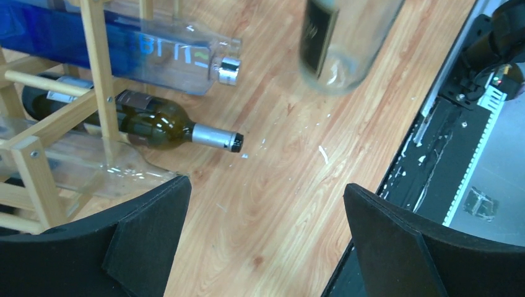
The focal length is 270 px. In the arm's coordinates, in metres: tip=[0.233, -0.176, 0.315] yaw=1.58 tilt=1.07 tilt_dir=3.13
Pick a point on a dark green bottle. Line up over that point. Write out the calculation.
Dark green bottle: pixel (167, 121)
Going straight down, the gripper lands at: (261, 198)
Error right in the image: about -0.128 m
Error up in the image: about 0.094 m
Image right, in the arm's axes = (cos(yaw), sin(yaw)) = (cos(1.58), sin(1.58)) = (-0.009, 1.000)
Image up, in the arm's axes = (-sin(yaw), cos(yaw)) = (-1.000, -0.009)
Move = error right * image right + error up * image up = -0.128 * (-0.009, 1.000) + 0.094 * (-1.000, -0.009) = (-0.093, -0.129) m
Goal = tip + move = (0.233, -0.176) + (-0.093, -0.129) = (0.140, -0.305) m
Length of the move = sqrt((-0.093)^2 + (-0.129)^2) = 0.159 m
Lined up to begin with (within 0.02 m)? 0.159 >= 0.02, so no
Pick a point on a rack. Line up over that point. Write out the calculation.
Rack: pixel (99, 74)
Going straight down, the gripper lands at: (261, 198)
Error right in the image: about -0.173 m
Error up in the image: about 0.118 m
Image right, in the arm's axes = (cos(yaw), sin(yaw)) = (cos(1.58), sin(1.58)) = (-0.009, 1.000)
Image up, in the arm's axes = (-sin(yaw), cos(yaw)) = (-1.000, -0.009)
Move = error right * image right + error up * image up = -0.173 * (-0.009, 1.000) + 0.118 * (-1.000, -0.009) = (-0.116, -0.174) m
Goal = tip + move = (0.233, -0.176) + (-0.116, -0.174) = (0.117, -0.350) m
Length of the move = sqrt((-0.116)^2 + (-0.174)^2) = 0.209 m
Lined up to begin with (within 0.02 m)? 0.209 >= 0.02, so no
